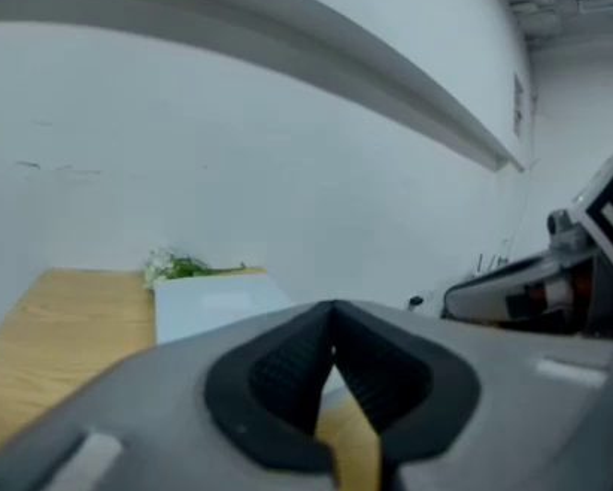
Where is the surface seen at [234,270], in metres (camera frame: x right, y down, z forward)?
(-0.225, 0.084, 0.713)

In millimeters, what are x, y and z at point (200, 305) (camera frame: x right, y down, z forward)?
(-219, 130, 461)

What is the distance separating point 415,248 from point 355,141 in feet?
2.51

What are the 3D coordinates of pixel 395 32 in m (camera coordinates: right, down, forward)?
(0.313, -0.731, 0.526)

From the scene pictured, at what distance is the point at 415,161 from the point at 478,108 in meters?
0.57

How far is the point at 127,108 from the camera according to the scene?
1.404 ft

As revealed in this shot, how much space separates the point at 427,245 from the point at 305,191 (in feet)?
3.12

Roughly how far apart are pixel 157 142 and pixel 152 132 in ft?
0.10

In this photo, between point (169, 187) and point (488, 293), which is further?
point (169, 187)

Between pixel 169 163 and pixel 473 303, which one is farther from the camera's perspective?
pixel 169 163

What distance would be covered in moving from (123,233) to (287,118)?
59.6 cm

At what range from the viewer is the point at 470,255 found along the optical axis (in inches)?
71.35

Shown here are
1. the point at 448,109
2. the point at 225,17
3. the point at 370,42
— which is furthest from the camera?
the point at 448,109

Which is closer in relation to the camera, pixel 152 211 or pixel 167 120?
pixel 167 120

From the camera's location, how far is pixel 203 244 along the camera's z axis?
660mm

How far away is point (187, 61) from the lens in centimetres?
44.5

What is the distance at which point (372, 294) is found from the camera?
1158mm

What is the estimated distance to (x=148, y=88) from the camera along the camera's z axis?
432mm

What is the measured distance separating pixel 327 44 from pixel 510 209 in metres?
2.93

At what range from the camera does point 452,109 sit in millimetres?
945

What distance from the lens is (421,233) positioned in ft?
4.04

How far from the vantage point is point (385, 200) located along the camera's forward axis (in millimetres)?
987

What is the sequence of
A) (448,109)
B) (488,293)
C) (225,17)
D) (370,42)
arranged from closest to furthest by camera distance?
1. (488,293)
2. (225,17)
3. (370,42)
4. (448,109)
